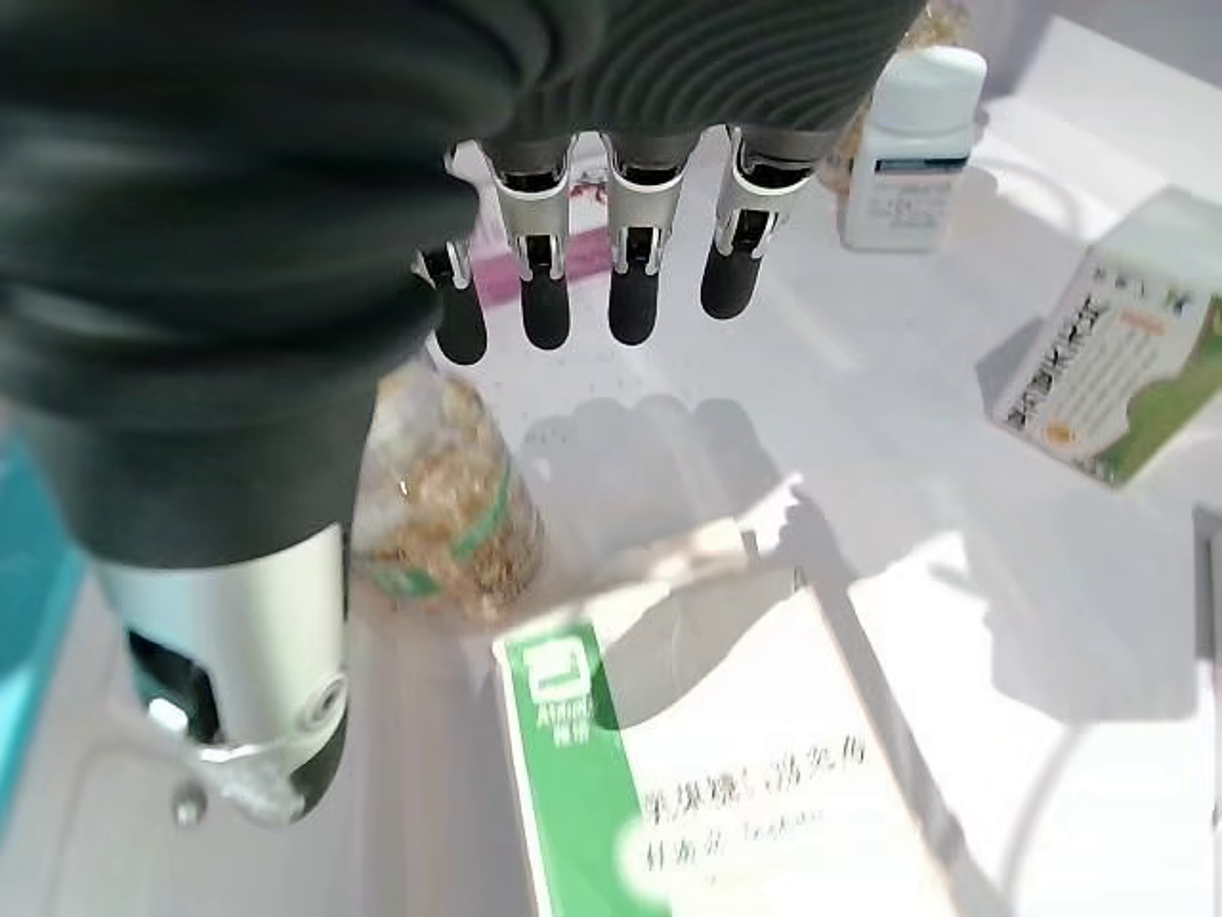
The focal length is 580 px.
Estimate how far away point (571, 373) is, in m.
0.250
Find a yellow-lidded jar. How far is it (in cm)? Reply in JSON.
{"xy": [449, 505], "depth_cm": 15.6}
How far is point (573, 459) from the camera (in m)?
0.222
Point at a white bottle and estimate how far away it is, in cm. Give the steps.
Position in the image: (915, 151)
Edges: (861, 136), (965, 164)
Size in pixels = sqrt((965 - 861)^2 + (164 - 136)^2) = 108 px
Actual size ≈ 4.1 cm
Depth = focal length * actual size / size in pixels = 580 * 4.1 / 108 = 22.0 cm
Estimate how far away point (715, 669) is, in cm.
12.4
